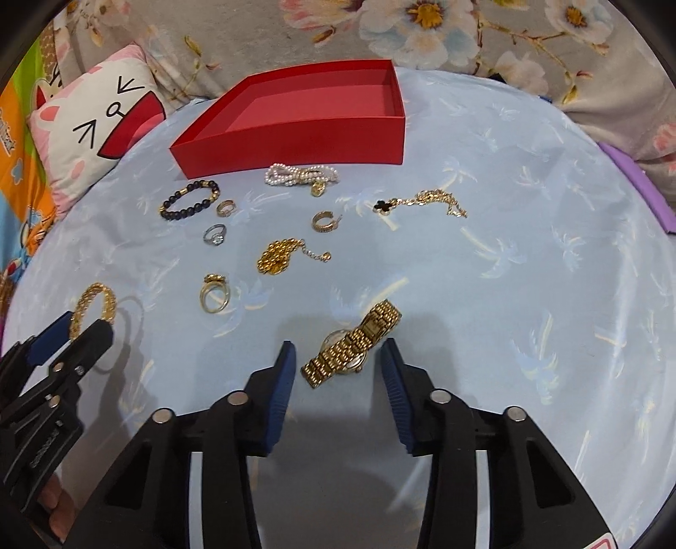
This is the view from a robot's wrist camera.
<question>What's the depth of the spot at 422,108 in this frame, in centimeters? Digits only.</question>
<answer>27.8</answer>
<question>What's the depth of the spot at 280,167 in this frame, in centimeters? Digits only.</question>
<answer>21.2</answer>
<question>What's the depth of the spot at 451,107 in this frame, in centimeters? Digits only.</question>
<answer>27.3</answer>
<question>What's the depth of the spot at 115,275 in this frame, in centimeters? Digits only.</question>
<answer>17.6</answer>
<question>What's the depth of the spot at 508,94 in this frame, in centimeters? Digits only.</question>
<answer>28.1</answer>
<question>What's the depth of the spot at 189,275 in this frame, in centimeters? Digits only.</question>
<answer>16.6</answer>
